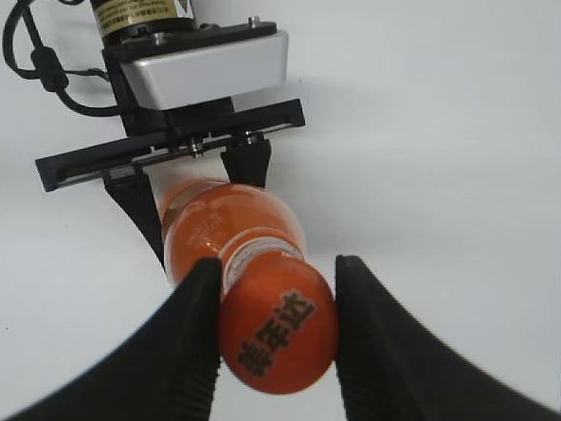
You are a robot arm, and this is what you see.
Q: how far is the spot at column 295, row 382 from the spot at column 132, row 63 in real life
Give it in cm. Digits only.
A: 14.4
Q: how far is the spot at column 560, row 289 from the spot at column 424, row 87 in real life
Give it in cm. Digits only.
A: 23.3
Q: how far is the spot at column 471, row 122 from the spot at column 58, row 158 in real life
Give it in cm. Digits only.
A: 33.2
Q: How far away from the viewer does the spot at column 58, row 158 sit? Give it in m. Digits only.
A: 0.257
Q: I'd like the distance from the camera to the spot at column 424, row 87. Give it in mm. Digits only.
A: 397
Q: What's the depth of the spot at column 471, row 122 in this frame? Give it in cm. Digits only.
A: 41.0
